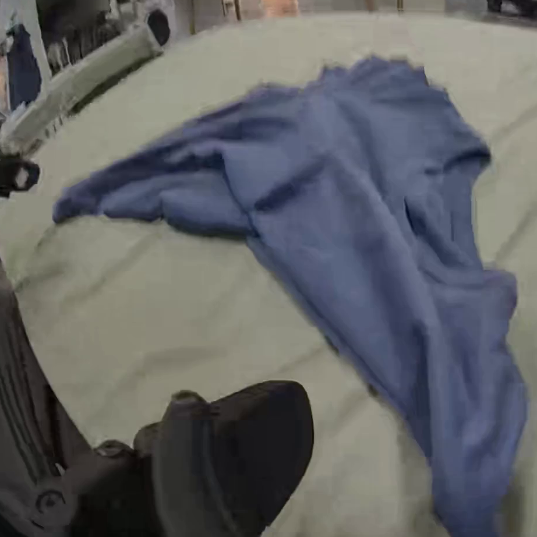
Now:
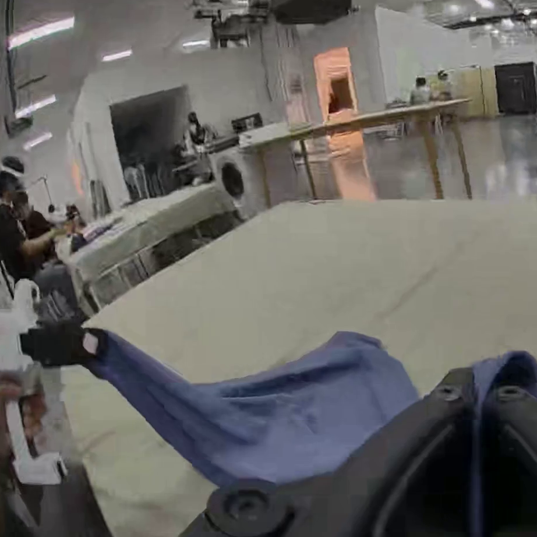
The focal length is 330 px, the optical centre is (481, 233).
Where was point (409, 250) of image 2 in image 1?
[331, 41]
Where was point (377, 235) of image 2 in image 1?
[302, 35]
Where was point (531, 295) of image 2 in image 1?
[439, 66]
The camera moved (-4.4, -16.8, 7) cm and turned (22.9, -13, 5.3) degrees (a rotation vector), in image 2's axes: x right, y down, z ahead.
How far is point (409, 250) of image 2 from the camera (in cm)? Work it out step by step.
In image 1: (331, 41)
Lens distortion: too large to triangulate
Estimated depth ≈ 76.8 cm
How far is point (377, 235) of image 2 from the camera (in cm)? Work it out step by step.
In image 1: (302, 35)
Lens distortion: too large to triangulate
Estimated depth ≈ 86.9 cm
